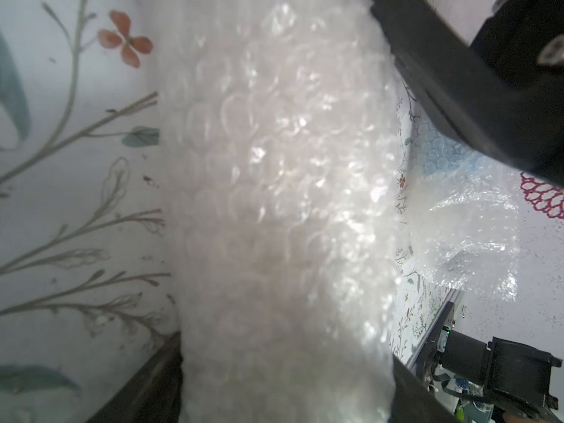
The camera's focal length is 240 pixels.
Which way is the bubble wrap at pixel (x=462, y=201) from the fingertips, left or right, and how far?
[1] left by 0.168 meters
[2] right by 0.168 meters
2
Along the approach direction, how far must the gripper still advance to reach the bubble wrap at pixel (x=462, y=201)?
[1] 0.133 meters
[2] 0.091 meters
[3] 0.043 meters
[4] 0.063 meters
1
